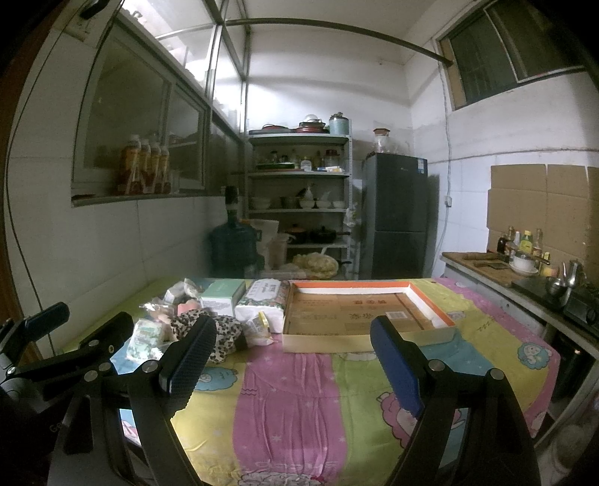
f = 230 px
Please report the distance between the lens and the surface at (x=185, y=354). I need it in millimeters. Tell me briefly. Looking through the camera, the surface at (x=185, y=354) is about 81 mm away.
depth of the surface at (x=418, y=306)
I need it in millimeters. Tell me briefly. The distance between the lens and the surface at (x=418, y=306) is 451 mm.
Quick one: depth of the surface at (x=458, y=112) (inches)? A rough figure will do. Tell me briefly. Relative to the camera, the surface at (x=458, y=112) sits at a depth of 54 in.
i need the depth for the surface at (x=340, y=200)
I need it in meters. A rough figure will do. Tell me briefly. Looking through the camera, the surface at (x=340, y=200) is about 2.18 m away.
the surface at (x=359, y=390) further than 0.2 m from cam Yes.
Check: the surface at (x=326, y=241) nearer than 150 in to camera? Yes.
